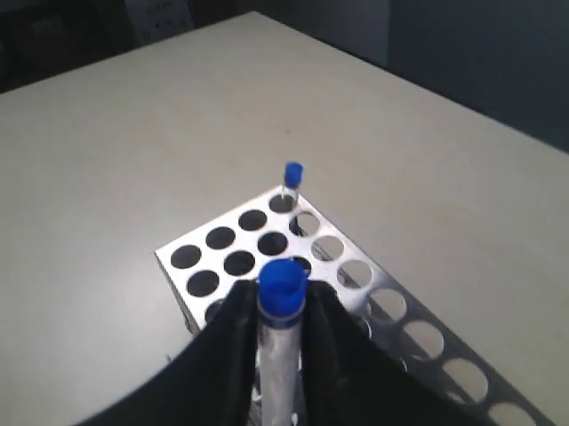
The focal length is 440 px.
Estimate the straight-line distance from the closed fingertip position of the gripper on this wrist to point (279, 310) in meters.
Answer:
0.015

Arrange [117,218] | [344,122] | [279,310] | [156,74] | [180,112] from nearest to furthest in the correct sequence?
[279,310]
[117,218]
[344,122]
[180,112]
[156,74]

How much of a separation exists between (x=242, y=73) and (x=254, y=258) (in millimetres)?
470

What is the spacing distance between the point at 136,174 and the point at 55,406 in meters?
0.266

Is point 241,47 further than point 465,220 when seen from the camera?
Yes

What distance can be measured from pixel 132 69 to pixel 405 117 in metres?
0.467

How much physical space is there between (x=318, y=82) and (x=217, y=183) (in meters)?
0.250

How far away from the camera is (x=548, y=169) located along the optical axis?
449 millimetres

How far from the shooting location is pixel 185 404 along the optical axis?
0.063m

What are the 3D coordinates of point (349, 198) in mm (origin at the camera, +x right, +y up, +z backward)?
(67, -3, -444)

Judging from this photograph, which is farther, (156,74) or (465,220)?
(156,74)

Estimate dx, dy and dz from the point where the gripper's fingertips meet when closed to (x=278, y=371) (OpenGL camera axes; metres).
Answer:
(-0.001, -0.018, -0.005)

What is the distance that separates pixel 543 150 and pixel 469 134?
76 mm

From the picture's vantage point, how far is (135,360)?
0.333m

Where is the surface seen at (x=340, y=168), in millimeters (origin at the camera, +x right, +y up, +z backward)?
(63, 30, -483)

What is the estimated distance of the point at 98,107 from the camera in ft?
2.138

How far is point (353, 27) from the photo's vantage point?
1.176 metres

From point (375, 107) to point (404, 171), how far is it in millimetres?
136

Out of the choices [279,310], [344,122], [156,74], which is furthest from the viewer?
[156,74]

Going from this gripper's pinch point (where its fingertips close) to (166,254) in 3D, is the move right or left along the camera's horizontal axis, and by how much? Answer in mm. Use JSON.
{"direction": "left", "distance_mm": 77}

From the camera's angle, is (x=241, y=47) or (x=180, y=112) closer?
(x=180, y=112)

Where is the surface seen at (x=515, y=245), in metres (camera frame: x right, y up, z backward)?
(0.200, -0.043, -0.380)

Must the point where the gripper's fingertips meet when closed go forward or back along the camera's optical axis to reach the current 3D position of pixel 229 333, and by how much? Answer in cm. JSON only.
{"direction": "back", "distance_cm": 3.3}

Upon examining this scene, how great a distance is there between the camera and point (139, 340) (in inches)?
13.63

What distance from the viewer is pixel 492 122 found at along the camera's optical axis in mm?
520

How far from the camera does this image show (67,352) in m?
0.344

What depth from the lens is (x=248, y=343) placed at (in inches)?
3.56
